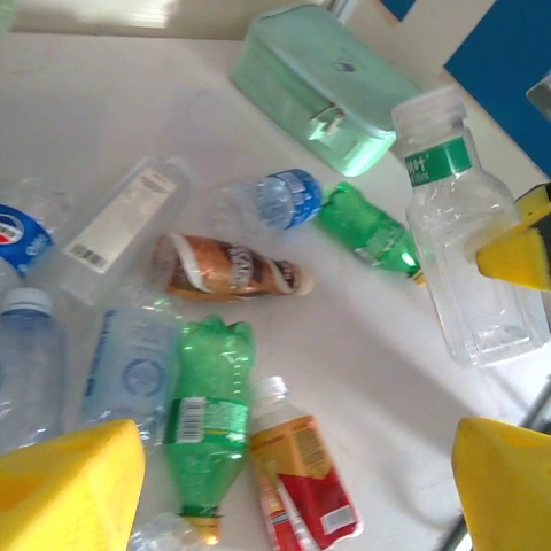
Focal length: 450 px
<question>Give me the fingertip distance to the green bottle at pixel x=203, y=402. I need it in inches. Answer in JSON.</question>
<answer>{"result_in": 9.5}</answer>
